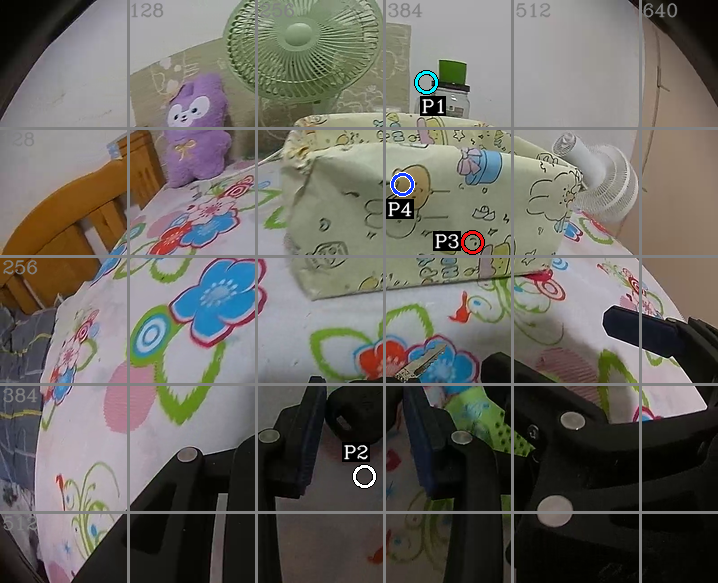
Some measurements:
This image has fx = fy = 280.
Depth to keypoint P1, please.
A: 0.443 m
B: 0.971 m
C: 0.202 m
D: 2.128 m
A: 0.443 m
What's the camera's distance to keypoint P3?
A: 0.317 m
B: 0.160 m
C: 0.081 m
B: 0.160 m
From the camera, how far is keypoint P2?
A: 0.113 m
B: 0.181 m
A: 0.113 m
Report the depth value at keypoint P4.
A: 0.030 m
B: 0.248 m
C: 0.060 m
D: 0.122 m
D: 0.122 m
